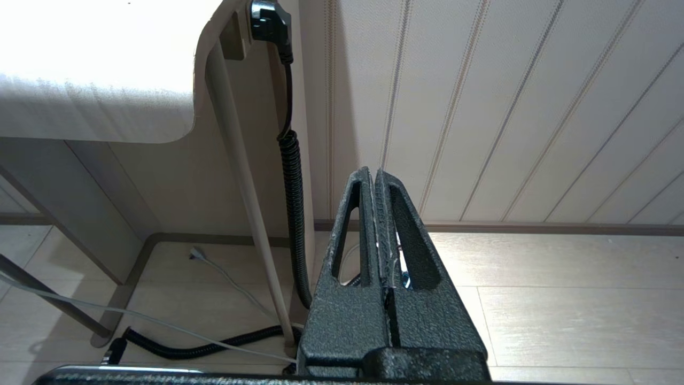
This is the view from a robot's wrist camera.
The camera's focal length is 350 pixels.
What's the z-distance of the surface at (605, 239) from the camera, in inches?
around 42.3 in
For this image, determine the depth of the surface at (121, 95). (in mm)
around 224 mm
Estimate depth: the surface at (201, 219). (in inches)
around 40.5 in
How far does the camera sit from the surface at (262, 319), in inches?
around 36.2 in
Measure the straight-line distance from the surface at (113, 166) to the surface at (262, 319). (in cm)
around 54.0 cm
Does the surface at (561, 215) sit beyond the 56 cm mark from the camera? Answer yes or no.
yes
